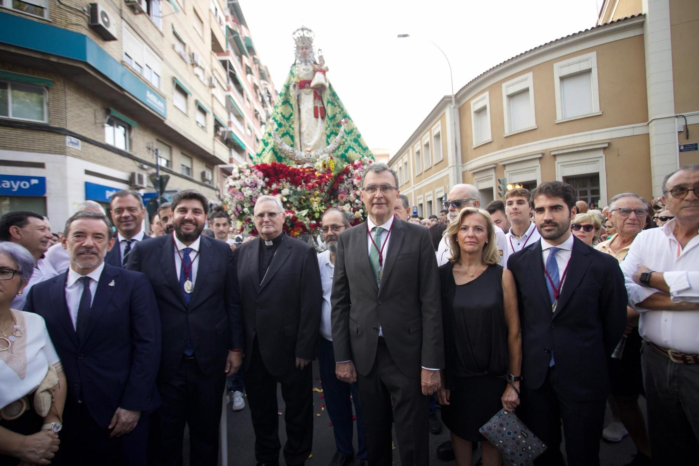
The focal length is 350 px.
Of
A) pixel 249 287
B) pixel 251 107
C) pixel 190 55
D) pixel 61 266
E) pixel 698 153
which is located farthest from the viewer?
pixel 251 107

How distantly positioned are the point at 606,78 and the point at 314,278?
1526 cm

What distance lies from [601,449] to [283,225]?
12.1 ft

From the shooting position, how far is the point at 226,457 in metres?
2.78

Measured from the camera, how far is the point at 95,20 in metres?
10.8

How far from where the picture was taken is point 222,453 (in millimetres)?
2787

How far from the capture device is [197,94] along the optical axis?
786 inches

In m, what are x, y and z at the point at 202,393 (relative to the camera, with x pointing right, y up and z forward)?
(-1.08, -1.19, 2.55)

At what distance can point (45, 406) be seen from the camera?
194cm

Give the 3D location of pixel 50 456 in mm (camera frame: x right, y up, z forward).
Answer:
(-1663, -1244, 1927)

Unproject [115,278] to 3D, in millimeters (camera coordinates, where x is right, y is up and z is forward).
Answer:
(-1573, -308, 2326)

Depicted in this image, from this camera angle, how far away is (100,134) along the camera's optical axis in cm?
1192

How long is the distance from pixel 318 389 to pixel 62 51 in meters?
11.7

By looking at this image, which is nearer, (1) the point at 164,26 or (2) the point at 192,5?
(1) the point at 164,26

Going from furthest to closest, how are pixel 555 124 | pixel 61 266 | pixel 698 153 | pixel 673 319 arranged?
pixel 555 124
pixel 698 153
pixel 61 266
pixel 673 319

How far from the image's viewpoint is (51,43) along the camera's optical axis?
961 cm

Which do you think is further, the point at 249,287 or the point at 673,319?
the point at 249,287

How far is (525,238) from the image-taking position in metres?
3.68

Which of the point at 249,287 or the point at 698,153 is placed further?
the point at 698,153

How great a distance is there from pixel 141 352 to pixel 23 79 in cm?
1179

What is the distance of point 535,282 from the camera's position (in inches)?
90.0

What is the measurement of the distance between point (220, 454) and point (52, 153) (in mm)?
11000

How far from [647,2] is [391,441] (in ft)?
53.8
